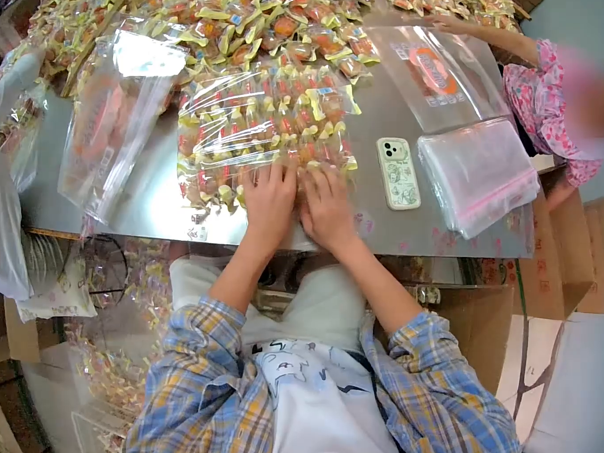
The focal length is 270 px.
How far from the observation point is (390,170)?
22.55 inches

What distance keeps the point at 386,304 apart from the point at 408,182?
0.952ft

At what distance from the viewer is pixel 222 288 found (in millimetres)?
385

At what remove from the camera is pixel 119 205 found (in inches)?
19.41

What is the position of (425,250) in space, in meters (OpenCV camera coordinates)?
(0.273, 0.053, 0.557)

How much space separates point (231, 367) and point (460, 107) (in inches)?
32.93

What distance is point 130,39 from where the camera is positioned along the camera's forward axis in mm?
425

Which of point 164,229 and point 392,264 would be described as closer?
point 164,229

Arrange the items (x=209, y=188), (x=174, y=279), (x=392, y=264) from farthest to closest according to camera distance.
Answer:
(x=392, y=264), (x=174, y=279), (x=209, y=188)

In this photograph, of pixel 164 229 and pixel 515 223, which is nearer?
pixel 164 229

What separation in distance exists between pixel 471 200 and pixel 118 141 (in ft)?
2.648

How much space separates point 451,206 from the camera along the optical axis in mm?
549

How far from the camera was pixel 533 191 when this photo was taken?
0.607 metres

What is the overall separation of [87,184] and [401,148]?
716mm

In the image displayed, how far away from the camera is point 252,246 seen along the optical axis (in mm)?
414

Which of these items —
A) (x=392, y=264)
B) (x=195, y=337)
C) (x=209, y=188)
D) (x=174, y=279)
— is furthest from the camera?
(x=392, y=264)

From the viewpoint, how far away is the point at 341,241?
44.3cm

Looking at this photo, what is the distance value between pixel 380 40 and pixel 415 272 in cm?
99.2

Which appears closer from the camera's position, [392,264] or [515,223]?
[515,223]

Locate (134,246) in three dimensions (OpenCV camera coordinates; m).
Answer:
(-0.772, 0.088, 1.081)

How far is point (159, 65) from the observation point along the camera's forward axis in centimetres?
44.5

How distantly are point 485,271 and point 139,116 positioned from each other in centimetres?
137.1

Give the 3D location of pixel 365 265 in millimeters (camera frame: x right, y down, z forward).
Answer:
(104, 65, 442)
